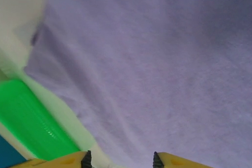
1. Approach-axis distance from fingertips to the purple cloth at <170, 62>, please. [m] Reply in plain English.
0.073 m or so.
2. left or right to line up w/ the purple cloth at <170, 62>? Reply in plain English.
From what I can see, right.
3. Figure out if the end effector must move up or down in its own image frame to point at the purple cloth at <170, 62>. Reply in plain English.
Direction: up.
